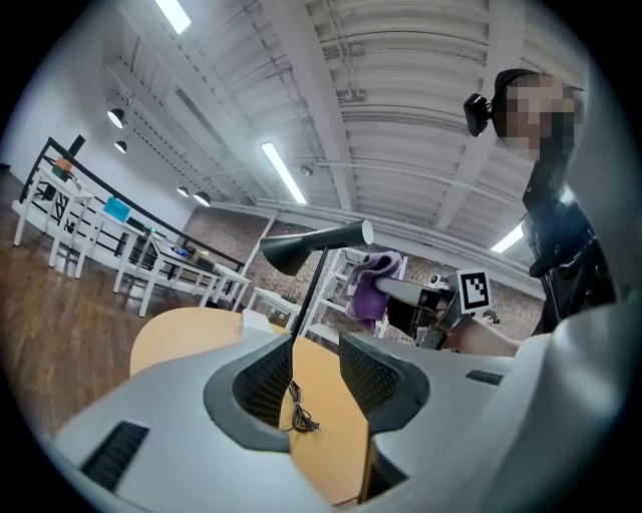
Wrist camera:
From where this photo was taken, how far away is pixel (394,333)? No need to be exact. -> 2.07 meters.
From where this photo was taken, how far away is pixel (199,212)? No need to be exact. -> 5.04 meters.
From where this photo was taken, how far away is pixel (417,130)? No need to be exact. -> 1.20 meters.
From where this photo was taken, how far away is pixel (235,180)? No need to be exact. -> 3.69 meters.
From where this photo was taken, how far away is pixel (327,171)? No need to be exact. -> 2.42 meters.
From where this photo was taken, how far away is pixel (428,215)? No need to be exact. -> 2.23 meters.
